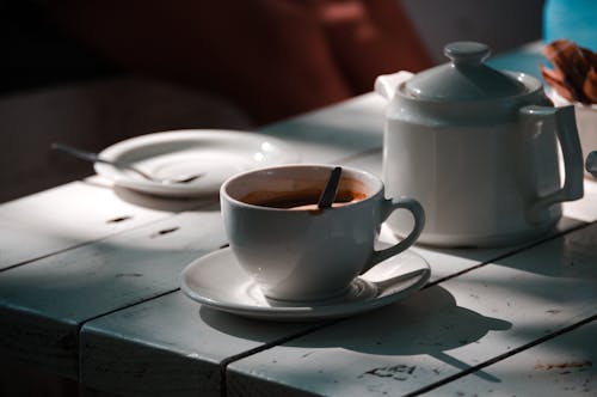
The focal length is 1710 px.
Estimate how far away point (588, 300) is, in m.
1.089
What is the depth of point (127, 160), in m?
1.399
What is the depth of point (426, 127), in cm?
117.2
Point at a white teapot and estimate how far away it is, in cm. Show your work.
Position in the image: (478, 152)
Edges: (382, 75), (557, 219)
Apparent size = √((557 - 382)² + (219 - 75)²) = 227 px
Physical size ≈ 15.6 cm
Distance = focal length × physical size / apparent size = 1710 × 15.6 / 227 = 117.5 cm
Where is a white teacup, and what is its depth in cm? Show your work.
Position in the image: (308, 230)
Edges: (225, 227), (420, 230)
Apparent size = √((420 - 225)² + (230 - 227)²) = 195 px
Physical size ≈ 12.3 cm
Distance = focal length × physical size / apparent size = 1710 × 12.3 / 195 = 107.9 cm
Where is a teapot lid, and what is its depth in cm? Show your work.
Position in the image: (463, 77)
Edges: (406, 81), (521, 81)
Apparent size = 521 - 406 = 115 px
Physical size ≈ 7.9 cm
Distance = focal length × physical size / apparent size = 1710 × 7.9 / 115 = 117.5 cm
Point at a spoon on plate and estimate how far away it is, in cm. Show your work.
Position in the image: (122, 165)
Edges: (51, 146), (196, 178)
Apparent size = √((196 - 51)² + (178 - 146)²) = 148 px
Physical size ≈ 11.8 cm
Distance = focal length × physical size / apparent size = 1710 × 11.8 / 148 = 136.3 cm
